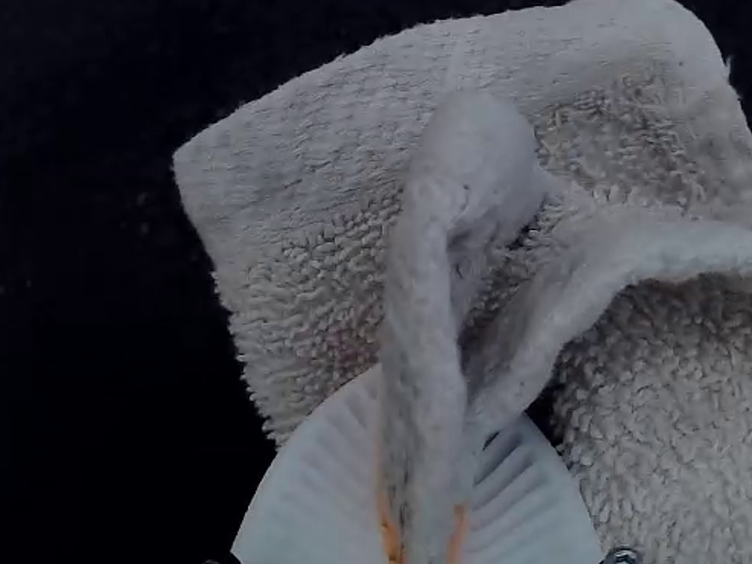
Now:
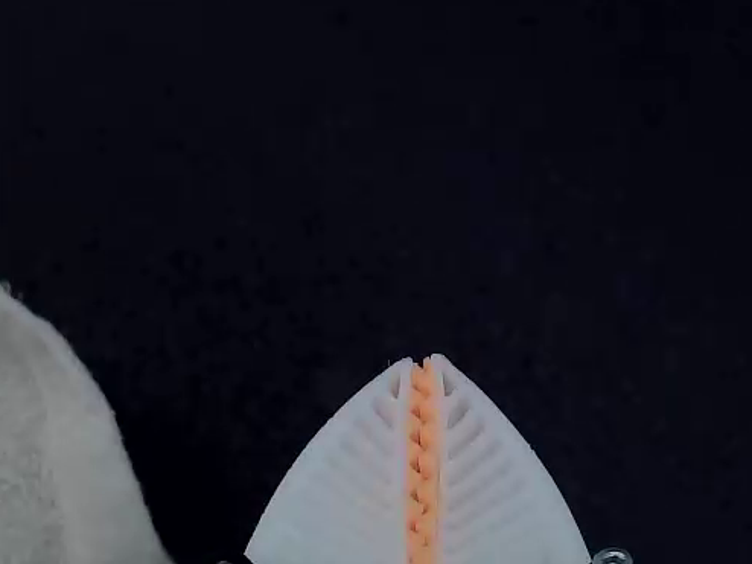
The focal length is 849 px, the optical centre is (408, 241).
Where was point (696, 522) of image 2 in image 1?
out of view
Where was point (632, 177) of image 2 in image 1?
out of view
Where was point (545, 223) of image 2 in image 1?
out of view
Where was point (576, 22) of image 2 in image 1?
out of view
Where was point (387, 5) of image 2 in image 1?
out of view
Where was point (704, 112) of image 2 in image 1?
out of view
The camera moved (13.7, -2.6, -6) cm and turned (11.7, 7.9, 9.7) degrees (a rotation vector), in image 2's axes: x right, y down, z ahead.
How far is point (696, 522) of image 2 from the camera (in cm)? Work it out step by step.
Match in image 1: out of view, so can't triangulate
Depth by eye ≈ 21.3 cm
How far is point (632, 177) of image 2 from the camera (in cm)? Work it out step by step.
Match in image 1: out of view, so can't triangulate
Depth by eye ≈ 26.7 cm
